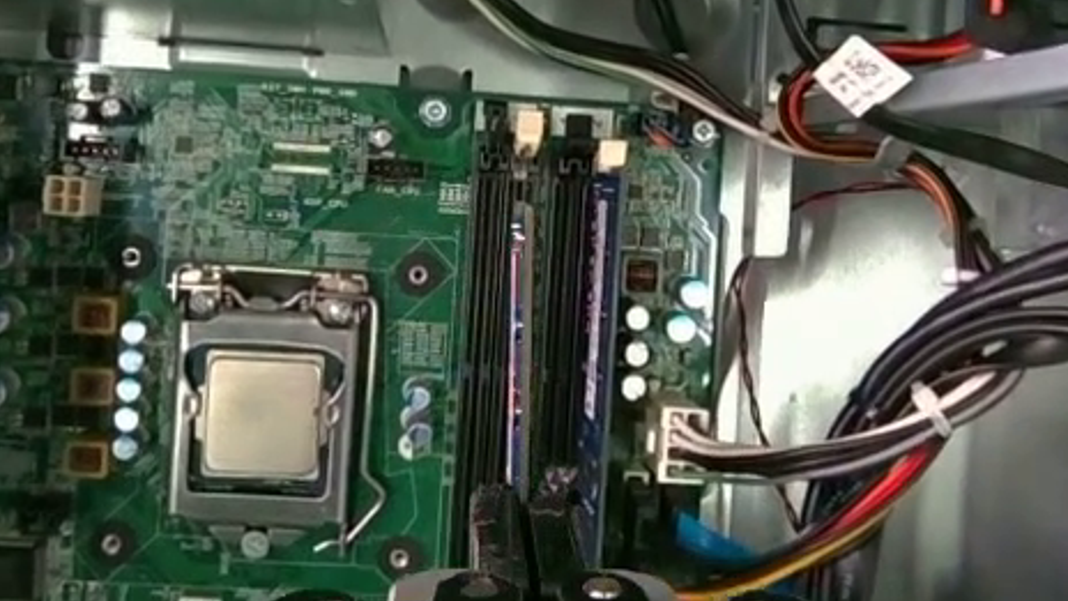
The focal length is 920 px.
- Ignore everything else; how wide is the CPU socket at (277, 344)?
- ~4.9 centimetres
